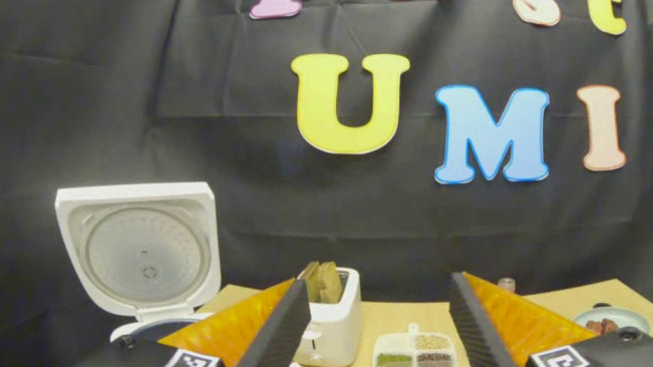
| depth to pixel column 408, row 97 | 33.7 inches |
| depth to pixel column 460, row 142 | 33.1 inches |
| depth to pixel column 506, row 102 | 31.6 inches |
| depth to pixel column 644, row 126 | 25.6 inches |
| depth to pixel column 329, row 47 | 34.7 inches |
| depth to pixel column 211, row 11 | 36.6 inches |
